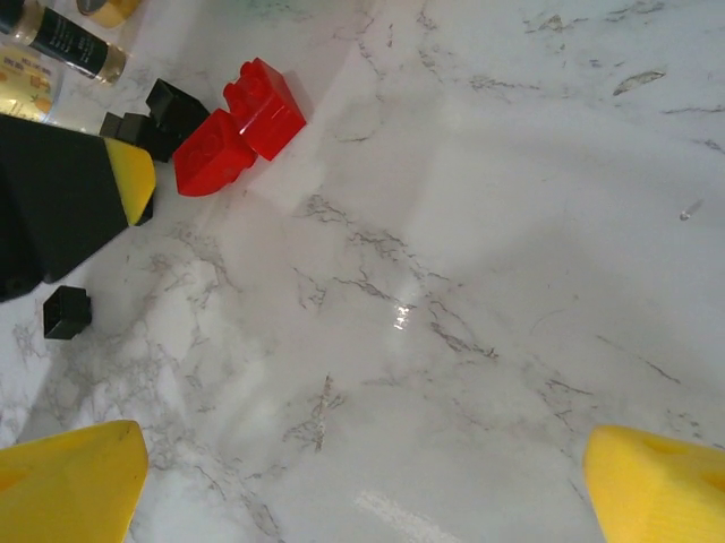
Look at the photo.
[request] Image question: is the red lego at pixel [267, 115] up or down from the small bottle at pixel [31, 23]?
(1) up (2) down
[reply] 2
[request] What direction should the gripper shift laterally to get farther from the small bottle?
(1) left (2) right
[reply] 2
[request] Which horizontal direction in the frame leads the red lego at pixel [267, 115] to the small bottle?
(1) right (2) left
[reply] 2
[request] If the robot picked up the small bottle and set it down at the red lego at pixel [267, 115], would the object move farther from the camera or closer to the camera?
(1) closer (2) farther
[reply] 1
